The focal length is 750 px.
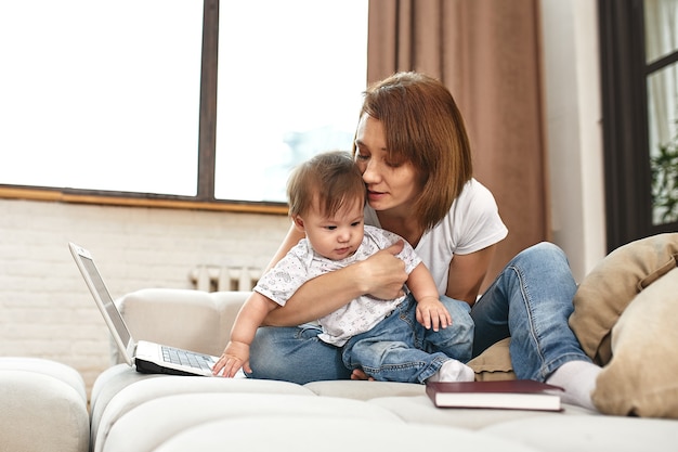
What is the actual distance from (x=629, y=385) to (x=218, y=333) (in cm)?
129

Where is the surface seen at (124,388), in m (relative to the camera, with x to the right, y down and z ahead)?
(-0.36, 0.27, 1.25)

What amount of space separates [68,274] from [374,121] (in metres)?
1.95

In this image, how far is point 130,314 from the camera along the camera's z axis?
192cm

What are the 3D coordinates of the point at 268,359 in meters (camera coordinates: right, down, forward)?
(-0.14, 0.27, 1.53)

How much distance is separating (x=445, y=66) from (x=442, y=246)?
1.88m

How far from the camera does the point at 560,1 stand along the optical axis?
3549mm

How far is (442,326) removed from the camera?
1465mm

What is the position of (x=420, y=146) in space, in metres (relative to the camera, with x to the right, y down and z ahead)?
(0.17, -0.17, 1.58)

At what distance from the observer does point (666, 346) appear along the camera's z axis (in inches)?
37.1

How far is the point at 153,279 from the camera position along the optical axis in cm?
318

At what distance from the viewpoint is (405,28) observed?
339cm

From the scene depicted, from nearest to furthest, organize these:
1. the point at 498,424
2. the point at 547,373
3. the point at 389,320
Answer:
the point at 498,424 < the point at 547,373 < the point at 389,320

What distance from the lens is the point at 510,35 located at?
3578mm

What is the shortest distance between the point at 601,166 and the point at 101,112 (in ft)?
7.30

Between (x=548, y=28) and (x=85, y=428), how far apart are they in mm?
3088

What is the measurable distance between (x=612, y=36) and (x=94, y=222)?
7.81ft

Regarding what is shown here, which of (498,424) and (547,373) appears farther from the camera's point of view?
(547,373)

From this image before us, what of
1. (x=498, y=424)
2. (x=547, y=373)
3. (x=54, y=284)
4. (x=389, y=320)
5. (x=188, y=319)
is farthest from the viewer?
(x=54, y=284)

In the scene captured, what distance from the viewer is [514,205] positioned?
3.45 metres

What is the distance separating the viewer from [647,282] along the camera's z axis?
3.80 ft

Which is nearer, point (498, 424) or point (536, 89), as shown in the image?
point (498, 424)

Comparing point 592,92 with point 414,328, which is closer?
point 414,328
